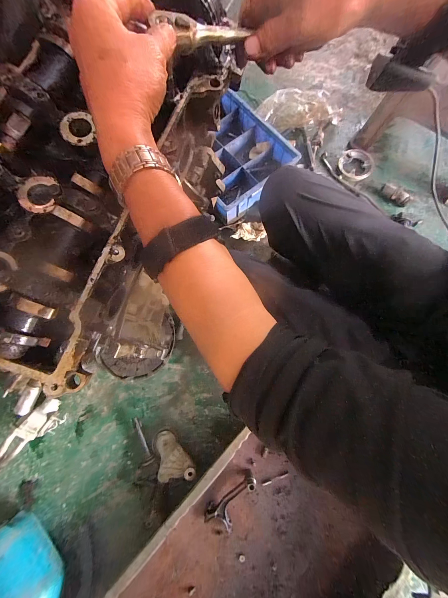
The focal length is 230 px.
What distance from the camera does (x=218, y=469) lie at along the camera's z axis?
21.07 inches

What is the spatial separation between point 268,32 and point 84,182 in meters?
0.23

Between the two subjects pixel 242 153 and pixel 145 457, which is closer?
pixel 145 457

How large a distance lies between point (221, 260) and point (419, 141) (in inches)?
43.18

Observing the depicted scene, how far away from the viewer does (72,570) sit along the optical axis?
57.2 cm

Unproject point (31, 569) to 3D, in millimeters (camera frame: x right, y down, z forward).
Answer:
(-443, 622, 524)

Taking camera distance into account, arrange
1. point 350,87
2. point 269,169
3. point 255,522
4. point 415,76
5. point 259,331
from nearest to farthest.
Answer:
point 259,331 → point 415,76 → point 255,522 → point 269,169 → point 350,87

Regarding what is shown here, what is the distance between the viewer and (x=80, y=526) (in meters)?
0.61

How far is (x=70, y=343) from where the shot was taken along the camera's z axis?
0.22m

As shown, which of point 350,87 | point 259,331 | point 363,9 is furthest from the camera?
point 350,87

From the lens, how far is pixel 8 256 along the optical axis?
0.724 ft

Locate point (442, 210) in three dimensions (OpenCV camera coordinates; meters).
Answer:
(0.736, -0.298, 0.766)

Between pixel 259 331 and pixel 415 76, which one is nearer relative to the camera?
pixel 259 331

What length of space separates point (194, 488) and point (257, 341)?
0.58 m

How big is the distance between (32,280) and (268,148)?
0.82 metres

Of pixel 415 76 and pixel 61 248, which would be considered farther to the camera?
pixel 415 76

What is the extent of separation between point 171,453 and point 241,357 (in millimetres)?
609

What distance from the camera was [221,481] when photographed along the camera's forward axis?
619 mm

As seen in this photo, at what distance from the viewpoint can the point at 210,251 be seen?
0.17m

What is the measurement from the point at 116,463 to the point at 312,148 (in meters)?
1.22

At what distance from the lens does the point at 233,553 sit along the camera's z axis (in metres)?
0.60

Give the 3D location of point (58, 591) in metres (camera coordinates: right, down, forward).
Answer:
(-0.376, 0.664, 0.517)

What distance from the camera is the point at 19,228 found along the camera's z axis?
22.1cm
